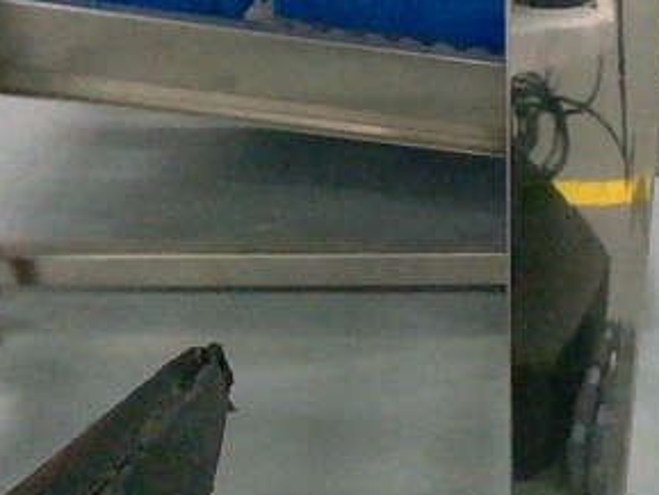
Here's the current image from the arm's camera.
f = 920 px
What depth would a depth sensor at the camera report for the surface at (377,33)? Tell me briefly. The camera is 91.6cm from the surface at (377,33).
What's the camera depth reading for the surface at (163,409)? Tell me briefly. Close to 9.2cm.
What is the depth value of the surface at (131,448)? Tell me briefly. 8.7cm from the camera.
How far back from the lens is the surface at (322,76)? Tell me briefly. Looks like 89.2cm.
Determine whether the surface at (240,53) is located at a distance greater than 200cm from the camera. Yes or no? No
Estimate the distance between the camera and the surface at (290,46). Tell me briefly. That's 87.6cm.
